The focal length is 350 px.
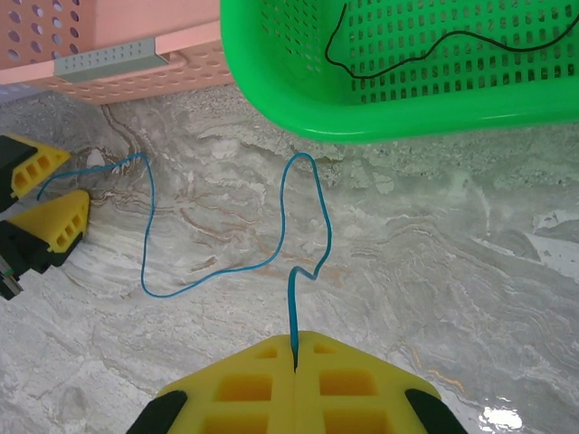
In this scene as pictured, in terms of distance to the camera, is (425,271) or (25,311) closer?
(425,271)

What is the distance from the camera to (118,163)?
310 mm

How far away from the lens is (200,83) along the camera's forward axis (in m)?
0.273

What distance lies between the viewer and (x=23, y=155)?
0.241 m

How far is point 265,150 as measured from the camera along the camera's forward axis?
0.267 m

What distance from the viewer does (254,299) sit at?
0.858ft

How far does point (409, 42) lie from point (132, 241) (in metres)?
0.263

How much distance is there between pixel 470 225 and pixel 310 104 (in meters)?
0.133

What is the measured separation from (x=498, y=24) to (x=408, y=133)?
5.35 inches

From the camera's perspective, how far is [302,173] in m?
0.256

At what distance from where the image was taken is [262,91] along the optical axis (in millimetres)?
163

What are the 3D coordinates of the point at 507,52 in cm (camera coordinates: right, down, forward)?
(13.3, -10.1, 21.3)

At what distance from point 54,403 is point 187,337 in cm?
15.6

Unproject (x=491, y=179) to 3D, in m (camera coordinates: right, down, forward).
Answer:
(0.124, -0.023, 0.217)

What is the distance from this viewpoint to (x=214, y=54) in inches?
8.52

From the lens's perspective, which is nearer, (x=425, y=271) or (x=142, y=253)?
(x=425, y=271)

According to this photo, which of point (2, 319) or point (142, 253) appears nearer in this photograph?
point (142, 253)

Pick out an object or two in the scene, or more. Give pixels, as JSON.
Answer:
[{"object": "blue cable", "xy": [146, 245]}]
